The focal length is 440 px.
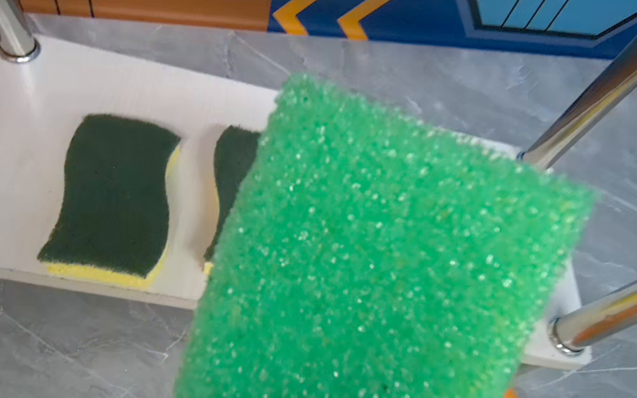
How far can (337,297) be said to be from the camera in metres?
0.088

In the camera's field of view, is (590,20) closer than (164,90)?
No

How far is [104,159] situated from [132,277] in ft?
0.270

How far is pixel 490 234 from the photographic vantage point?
3.50 inches

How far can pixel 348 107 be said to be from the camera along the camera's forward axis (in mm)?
96

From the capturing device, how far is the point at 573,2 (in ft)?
2.131

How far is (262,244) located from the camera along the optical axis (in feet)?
0.296

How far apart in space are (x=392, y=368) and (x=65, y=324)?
1.039 ft

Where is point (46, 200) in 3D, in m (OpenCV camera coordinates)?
(-0.190, 0.002, 0.297)

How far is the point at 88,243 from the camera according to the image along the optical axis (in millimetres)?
265

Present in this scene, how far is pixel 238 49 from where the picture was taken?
522 millimetres

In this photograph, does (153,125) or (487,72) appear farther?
(487,72)

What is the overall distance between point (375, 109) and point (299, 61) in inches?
18.22

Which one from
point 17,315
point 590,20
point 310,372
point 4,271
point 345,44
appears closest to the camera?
point 310,372

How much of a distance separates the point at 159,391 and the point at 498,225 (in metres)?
0.296

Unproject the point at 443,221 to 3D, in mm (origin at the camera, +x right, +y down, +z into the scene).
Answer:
(24, 5, 90)

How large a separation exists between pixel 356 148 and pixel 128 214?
23.2 cm

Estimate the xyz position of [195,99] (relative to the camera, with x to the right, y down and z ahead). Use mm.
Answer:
(-105, -77, 380)

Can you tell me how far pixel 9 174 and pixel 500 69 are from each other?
0.579 metres

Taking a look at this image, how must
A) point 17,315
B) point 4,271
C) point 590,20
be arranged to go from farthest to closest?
point 590,20, point 17,315, point 4,271

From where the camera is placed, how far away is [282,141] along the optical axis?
0.096 m

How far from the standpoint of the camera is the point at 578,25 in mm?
680

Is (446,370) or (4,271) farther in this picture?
(4,271)
